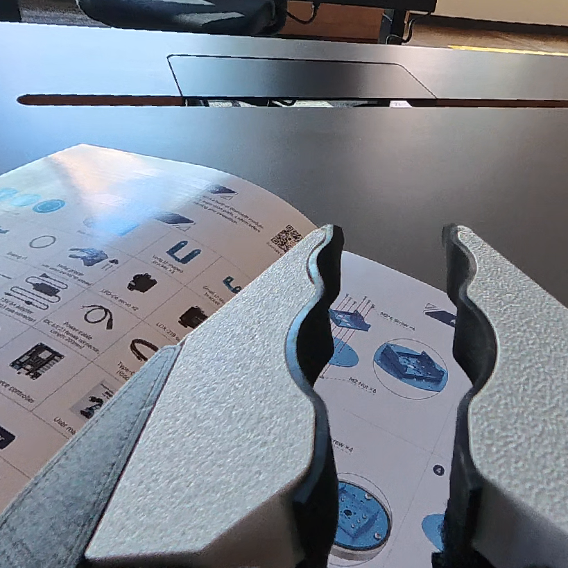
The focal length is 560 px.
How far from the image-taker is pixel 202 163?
1.380ft

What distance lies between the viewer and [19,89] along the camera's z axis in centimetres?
48.4

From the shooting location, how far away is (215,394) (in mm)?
88

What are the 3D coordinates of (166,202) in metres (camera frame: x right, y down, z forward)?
(-0.064, -0.048, 0.345)

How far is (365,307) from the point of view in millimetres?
315

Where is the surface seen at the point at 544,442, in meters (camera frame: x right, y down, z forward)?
(0.035, 0.022, 0.071)

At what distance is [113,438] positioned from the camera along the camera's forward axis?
0.276ft

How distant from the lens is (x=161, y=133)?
45.2 centimetres

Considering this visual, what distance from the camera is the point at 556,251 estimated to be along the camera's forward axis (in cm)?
37.0

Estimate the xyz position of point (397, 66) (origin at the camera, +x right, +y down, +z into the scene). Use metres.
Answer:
(0.133, -0.252, 0.629)

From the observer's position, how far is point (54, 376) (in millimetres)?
249

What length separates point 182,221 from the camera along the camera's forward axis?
33.0cm
